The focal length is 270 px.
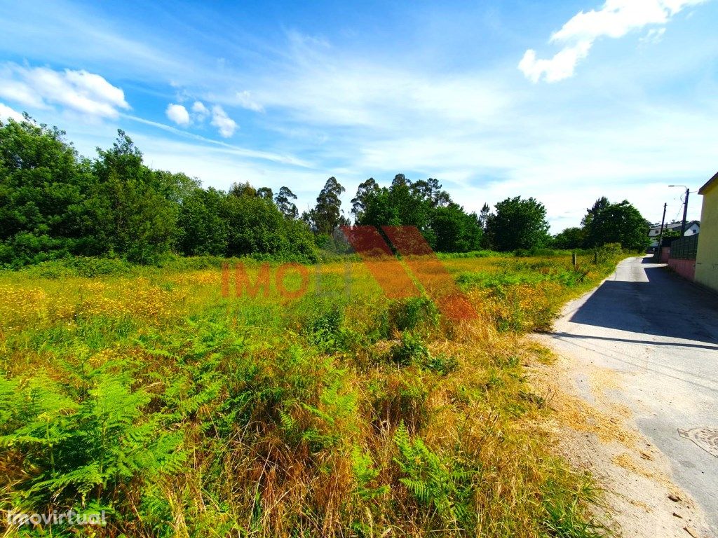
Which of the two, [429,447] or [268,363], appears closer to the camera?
[429,447]

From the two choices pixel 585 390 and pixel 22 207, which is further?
pixel 22 207

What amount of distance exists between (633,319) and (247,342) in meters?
9.69

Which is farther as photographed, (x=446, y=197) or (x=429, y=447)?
(x=446, y=197)

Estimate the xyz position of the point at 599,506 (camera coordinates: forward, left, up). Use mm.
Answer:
(2113, -1848, -1832)

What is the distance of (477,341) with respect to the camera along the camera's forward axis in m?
5.30

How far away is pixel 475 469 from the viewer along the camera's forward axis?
229 centimetres

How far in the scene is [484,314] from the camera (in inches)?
250

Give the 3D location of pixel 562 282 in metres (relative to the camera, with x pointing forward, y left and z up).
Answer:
(11.70, -8.68, -0.58)

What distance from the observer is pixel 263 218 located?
82.2 ft

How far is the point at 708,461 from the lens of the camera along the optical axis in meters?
2.54

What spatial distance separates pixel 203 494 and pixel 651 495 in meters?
3.52

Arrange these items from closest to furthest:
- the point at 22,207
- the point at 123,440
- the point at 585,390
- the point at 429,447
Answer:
the point at 123,440
the point at 429,447
the point at 585,390
the point at 22,207

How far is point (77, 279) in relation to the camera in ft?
37.2

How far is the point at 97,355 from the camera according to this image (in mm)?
3342

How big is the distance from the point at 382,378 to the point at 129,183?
20.3m

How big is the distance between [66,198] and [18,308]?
15463 millimetres

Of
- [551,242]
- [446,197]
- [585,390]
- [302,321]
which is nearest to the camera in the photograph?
[585,390]

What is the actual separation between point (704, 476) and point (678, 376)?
259 centimetres

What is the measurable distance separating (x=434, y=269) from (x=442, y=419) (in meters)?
13.1

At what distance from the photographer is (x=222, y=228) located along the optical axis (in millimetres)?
23594

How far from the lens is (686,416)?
127 inches

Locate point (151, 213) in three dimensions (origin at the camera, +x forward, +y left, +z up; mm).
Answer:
(17391, 13163, 3529)
